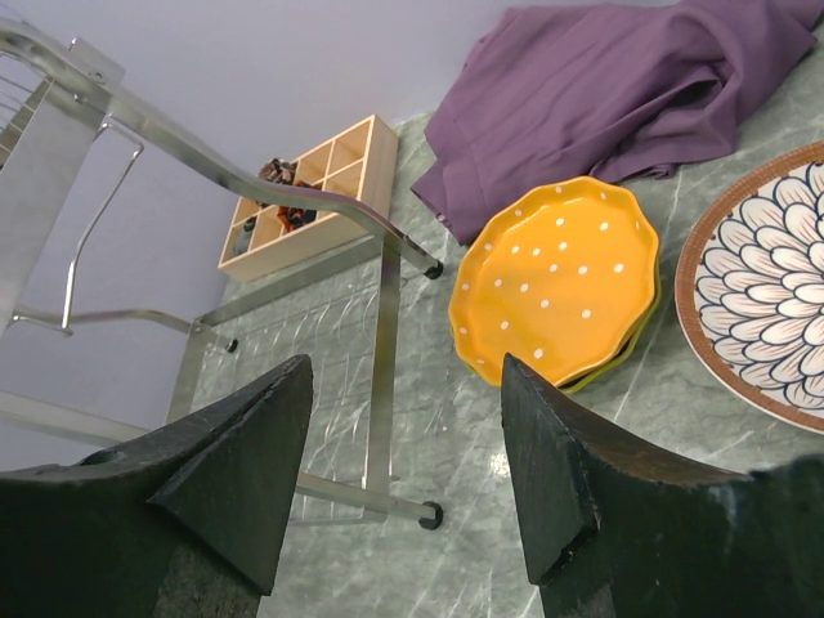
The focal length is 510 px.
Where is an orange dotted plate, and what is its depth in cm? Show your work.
Position in the image: (556, 282)
Endpoints: (456, 343), (650, 228)
Size in the image = √((650 − 456)² + (343 − 228)²) = 226 px
Physical size ≈ 18.9 cm
Depth = focal length × physical size ÷ size in the image = 510 × 18.9 ÷ 226 = 42.7 cm
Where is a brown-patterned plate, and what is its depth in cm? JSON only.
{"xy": [751, 267], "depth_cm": 35.0}
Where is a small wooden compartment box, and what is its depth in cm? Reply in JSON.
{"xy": [353, 164], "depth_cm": 67.9}
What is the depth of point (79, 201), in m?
0.756
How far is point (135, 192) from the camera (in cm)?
82.2
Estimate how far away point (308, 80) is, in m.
0.729
